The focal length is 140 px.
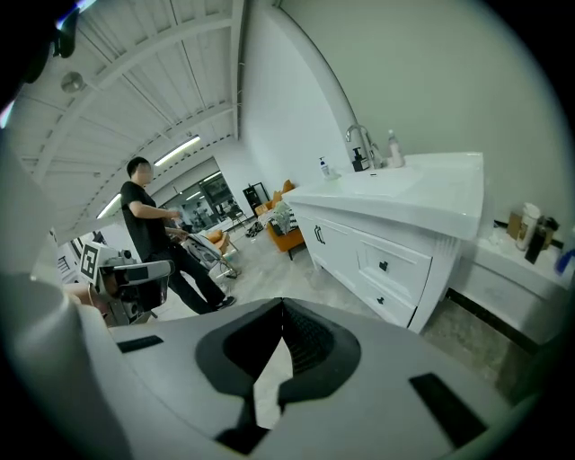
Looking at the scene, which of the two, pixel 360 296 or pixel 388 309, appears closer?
pixel 388 309

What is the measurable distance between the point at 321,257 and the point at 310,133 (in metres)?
1.11

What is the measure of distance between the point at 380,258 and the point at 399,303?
207 millimetres

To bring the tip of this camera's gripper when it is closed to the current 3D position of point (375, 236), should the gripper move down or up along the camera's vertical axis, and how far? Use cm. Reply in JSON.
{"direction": "up", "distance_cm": 3.5}

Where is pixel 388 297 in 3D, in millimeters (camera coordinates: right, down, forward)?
(422, 274, 447)

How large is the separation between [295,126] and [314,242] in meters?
1.19

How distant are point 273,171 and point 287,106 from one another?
1.54 metres

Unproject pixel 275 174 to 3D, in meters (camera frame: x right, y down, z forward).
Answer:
(-0.216, -1.150, 2.622)

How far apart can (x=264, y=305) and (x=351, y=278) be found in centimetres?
74.5

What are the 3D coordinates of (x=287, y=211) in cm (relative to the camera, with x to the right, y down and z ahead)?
(1.1, -21.8, 147.9)

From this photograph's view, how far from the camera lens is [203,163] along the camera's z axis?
373.7 centimetres

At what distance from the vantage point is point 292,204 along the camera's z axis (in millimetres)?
1003

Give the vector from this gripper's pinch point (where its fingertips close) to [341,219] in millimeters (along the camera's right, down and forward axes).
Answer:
(237, -101, 426)

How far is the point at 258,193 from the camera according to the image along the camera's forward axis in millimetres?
4368

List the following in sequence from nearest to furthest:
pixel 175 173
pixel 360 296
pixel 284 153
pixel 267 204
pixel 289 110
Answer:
pixel 360 296, pixel 289 110, pixel 284 153, pixel 267 204, pixel 175 173

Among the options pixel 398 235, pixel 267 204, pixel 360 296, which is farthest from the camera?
pixel 267 204

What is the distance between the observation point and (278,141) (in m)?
1.73

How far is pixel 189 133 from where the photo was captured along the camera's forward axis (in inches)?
94.56

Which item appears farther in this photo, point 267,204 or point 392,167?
point 267,204

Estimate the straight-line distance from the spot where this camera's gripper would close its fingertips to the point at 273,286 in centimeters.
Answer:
137.9

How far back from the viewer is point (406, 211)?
8.87 inches

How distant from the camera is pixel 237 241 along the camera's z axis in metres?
3.28

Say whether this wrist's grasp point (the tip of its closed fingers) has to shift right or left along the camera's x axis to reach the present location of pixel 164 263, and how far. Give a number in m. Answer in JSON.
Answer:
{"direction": "left", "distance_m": 0.194}

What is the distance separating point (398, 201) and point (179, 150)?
386.2 cm

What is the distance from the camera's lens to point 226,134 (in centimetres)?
357.1

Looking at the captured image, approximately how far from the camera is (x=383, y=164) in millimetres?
612

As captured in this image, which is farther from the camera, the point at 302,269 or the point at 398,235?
the point at 302,269
